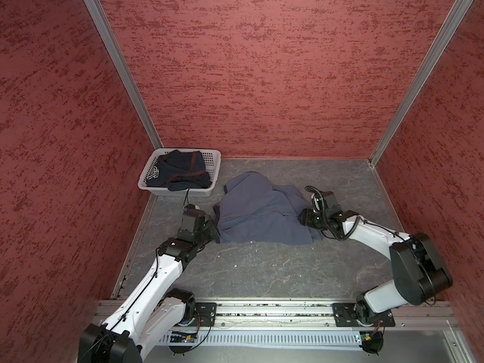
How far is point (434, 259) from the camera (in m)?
0.467
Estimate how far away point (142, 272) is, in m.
0.844
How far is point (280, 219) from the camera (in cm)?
95.4
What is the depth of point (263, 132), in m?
1.124
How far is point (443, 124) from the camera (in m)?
0.814
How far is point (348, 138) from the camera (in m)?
1.167
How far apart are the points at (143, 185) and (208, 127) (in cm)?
41.5
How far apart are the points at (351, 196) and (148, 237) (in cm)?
96.3
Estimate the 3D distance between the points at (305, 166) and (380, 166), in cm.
42.4
